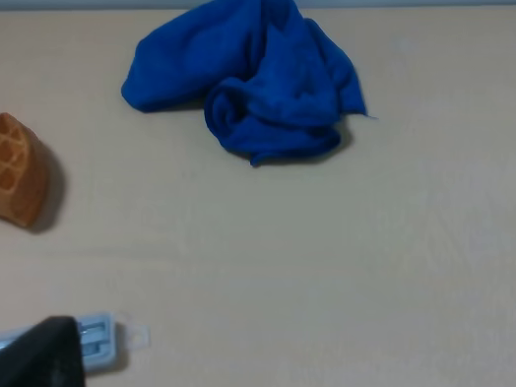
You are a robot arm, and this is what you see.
left or right from the gripper to the waffle: Left
the waffle approach depth from the fingertips: 34 cm
